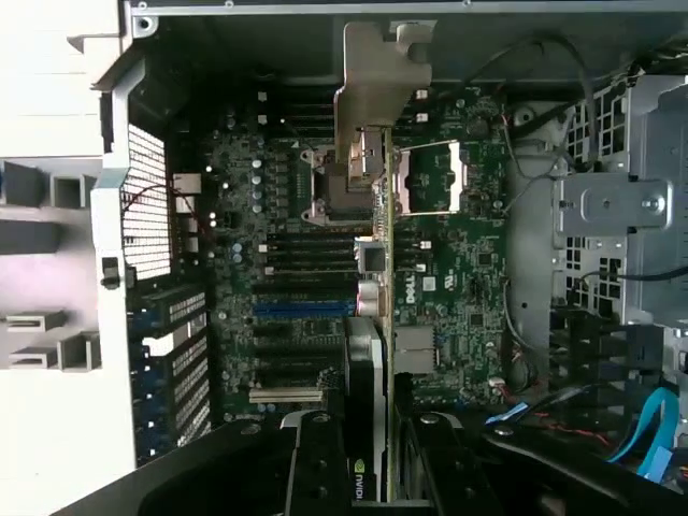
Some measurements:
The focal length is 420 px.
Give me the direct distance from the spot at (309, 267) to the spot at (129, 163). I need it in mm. approx. 183 mm
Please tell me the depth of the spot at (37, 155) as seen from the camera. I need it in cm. approx. 40.9 cm
